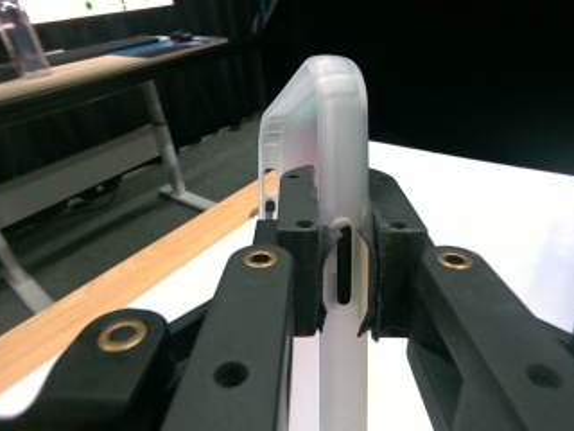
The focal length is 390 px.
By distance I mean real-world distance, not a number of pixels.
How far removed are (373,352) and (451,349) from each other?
269mm

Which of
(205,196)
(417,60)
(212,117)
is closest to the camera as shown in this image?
(417,60)

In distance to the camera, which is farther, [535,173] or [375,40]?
[375,40]

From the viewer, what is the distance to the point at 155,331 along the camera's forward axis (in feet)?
0.200

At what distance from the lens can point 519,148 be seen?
34.95 inches

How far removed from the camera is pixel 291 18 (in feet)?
4.466

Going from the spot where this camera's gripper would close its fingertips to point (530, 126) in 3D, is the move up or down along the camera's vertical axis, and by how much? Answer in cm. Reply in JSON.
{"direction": "up", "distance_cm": 20.5}

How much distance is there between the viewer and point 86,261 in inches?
63.42

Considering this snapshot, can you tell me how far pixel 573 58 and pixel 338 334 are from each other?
947 mm

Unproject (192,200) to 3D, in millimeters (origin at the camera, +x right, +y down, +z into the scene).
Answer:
(-441, -72, 1863)

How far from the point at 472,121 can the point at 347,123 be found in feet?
3.320

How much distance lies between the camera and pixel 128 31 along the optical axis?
1.940 m

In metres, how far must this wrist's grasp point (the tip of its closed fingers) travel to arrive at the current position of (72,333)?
0.387

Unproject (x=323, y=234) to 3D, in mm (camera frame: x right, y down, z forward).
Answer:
(9, 5, 94)

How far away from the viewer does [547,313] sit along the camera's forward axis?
326 mm

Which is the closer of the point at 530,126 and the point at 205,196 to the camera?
the point at 530,126

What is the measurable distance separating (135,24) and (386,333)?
2249mm

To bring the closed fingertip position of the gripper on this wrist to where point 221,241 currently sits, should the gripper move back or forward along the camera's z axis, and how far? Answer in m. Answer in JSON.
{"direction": "forward", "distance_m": 0.361}

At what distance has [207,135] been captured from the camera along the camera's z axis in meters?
2.521

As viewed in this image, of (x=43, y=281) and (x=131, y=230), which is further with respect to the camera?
(x=131, y=230)

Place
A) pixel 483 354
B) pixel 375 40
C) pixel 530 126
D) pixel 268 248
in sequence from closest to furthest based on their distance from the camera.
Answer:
pixel 483 354 < pixel 268 248 < pixel 530 126 < pixel 375 40

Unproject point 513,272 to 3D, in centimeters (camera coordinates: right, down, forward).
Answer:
(22.5, 5.6, 37.2)

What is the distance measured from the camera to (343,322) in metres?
0.095

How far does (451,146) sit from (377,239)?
3.462ft

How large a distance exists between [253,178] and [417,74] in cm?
112.2

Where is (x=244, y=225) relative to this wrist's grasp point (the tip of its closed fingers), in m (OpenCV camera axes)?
(-0.068, 0.010, 0.386)

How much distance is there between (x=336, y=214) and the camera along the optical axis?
0.306 feet
